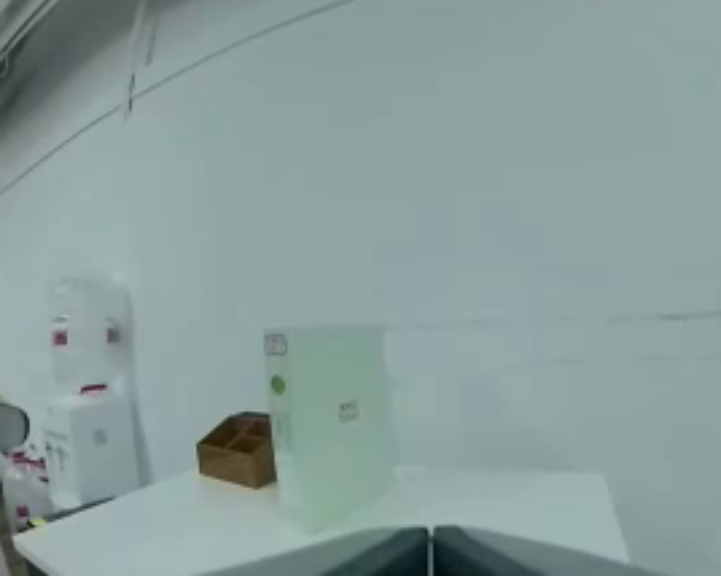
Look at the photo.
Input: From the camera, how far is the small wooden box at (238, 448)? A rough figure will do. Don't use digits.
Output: Eight hundred forty-five millimetres.
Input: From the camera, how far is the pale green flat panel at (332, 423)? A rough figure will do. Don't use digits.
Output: Six hundred thirty-six millimetres.
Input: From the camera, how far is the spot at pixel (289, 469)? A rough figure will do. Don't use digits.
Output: Five hundred seventy-five millimetres.
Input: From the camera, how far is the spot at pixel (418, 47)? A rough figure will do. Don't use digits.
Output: One thousand one hundred fifteen millimetres.
